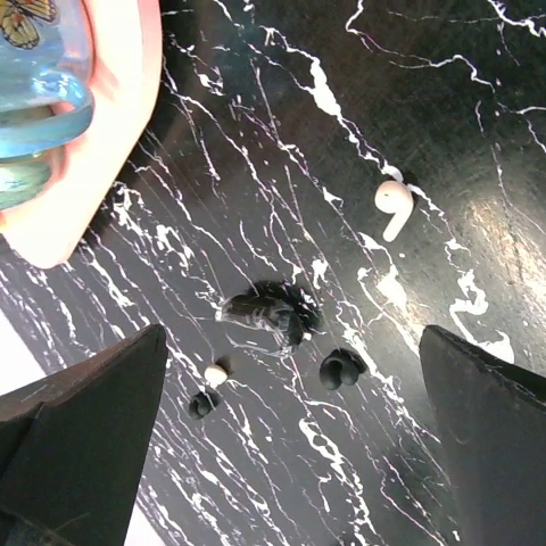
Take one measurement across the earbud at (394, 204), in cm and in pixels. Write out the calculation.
Actual size ≈ 2.5 cm
Opposite edges: (389, 180), (401, 230)
Size in the image = √((401 − 389)² + (230 − 180)²) = 51 px
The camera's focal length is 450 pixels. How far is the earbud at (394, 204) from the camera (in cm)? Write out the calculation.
Depth = focal length × actual size / size in the image = 450 × 2.5 / 51 = 22.1 cm
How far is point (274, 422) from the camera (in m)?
0.37
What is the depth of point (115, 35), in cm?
25.2
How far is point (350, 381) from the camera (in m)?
0.28
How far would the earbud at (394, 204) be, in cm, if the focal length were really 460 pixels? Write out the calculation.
Depth = focal length × actual size / size in the image = 460 × 2.5 / 51 = 22.5 cm
